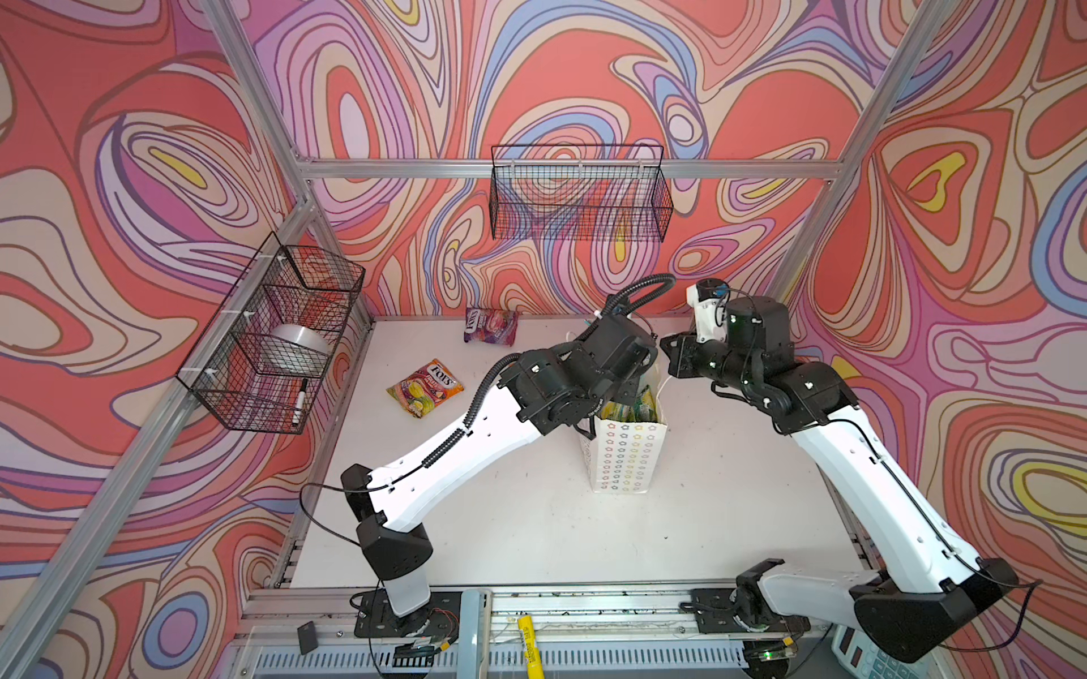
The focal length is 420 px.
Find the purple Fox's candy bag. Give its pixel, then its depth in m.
(503, 329), 1.175 m
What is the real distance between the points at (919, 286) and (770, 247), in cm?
40.9
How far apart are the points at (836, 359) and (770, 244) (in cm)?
34.6
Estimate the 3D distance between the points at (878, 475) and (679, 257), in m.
0.819
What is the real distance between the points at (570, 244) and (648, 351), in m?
0.705
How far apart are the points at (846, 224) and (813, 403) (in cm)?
73.2
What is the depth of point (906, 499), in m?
0.413
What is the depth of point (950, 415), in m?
0.683
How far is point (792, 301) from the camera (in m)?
1.148
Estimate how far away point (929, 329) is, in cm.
72.6
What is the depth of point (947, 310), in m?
0.695
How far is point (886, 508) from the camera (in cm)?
41.1
